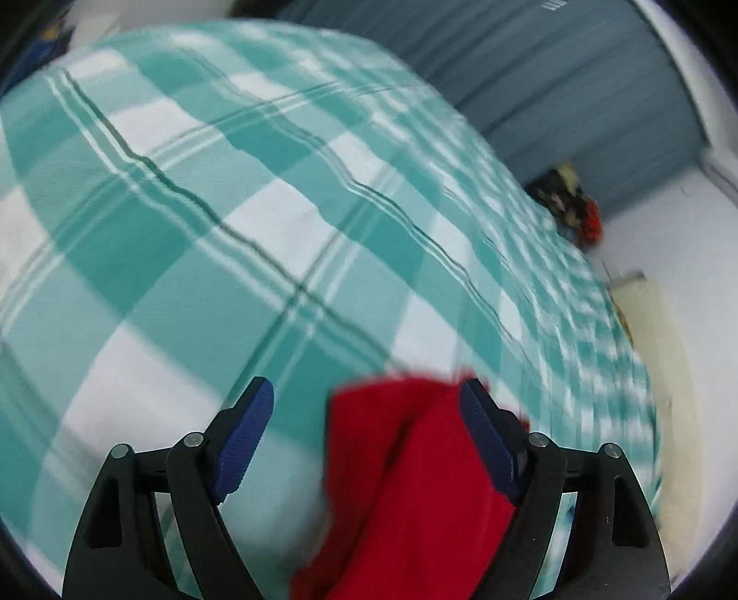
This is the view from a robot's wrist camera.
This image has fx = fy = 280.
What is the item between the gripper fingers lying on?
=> The red cloth is lying on the teal-and-white checked fabric.
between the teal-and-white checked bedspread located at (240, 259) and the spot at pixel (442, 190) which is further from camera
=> the spot at pixel (442, 190)
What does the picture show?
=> A two-fingered gripper is over a red cloth on a surface covered with teal-and-white checked fabric, with a grey panel and pale wall behind.
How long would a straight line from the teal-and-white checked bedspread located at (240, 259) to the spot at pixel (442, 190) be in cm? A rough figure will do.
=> 37 centimeters
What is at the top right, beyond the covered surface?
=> A grey ribbed panel or curtain
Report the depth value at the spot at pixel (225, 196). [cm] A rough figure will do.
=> 19 centimeters
